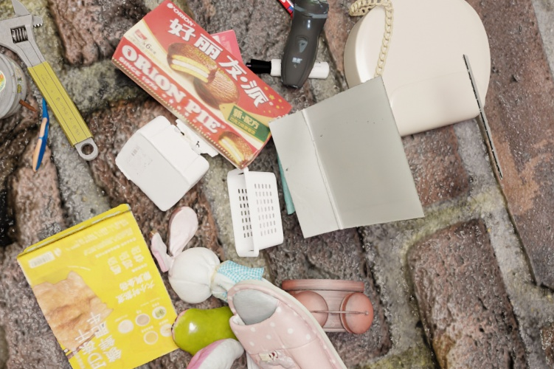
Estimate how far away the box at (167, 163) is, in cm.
96.6
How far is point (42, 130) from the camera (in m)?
0.958
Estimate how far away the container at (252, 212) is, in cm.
98.4
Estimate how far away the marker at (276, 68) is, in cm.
102.7
